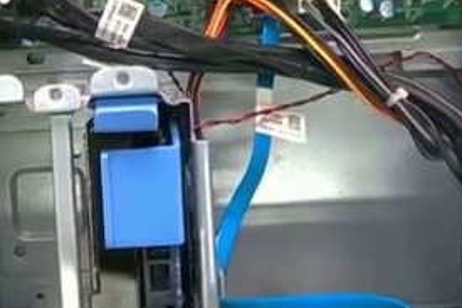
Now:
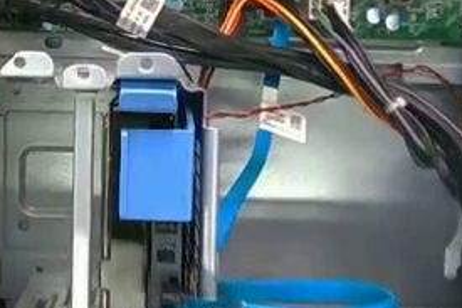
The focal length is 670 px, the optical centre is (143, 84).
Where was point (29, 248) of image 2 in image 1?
[28, 274]
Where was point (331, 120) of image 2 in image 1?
[332, 116]
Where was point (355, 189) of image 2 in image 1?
[363, 185]
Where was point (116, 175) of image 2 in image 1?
[99, 201]
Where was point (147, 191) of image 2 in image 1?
[133, 215]
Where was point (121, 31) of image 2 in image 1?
[102, 42]
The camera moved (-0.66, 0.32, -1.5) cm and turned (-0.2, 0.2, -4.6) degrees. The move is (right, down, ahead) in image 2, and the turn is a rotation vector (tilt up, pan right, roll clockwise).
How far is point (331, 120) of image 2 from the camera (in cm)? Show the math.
Same point in image 1: (332, 116)
Lens distortion: small
Without the rotation = (332, 116) rotated by (0.2, -0.2, 4.6) degrees = (326, 129)
Shift in y = 129 - 120 = 9 px, too small to triangulate
Depth ≈ 34.9 cm
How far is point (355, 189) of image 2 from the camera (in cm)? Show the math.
Same point in image 1: (363, 185)
Lens distortion: small
Without the rotation = (363, 185) rotated by (0.2, -0.2, 4.6) degrees = (352, 200)
Shift in y = 200 - 189 = 11 px
Pixels from centre = 200 - 84 = 116 px
Depth = (focal length × move down - pixels from centre × move ahead) / shift = (670 × 0.32 - 116 × (-1.5)) / 11 = (214.4 - (-174)) / 11 = 388.4 / 11 = 35.3 cm
